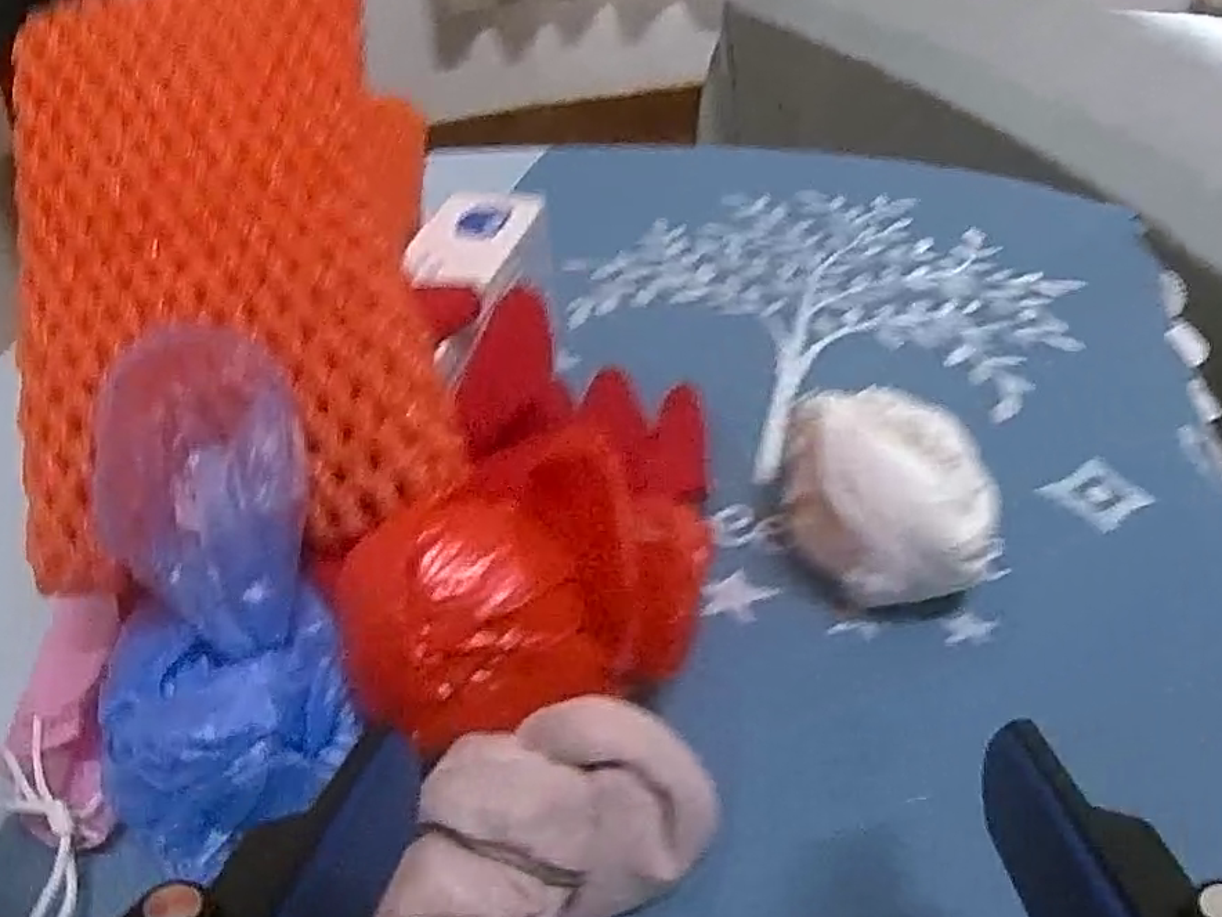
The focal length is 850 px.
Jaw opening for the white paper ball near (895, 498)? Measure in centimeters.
Around 5.4 centimeters, I'd say.
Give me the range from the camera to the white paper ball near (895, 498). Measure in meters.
Estimated at 0.178 meters.
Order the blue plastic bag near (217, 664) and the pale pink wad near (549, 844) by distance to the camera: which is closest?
The closer one is the pale pink wad.
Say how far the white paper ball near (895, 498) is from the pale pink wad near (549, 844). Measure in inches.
I'd say 4.0 inches.
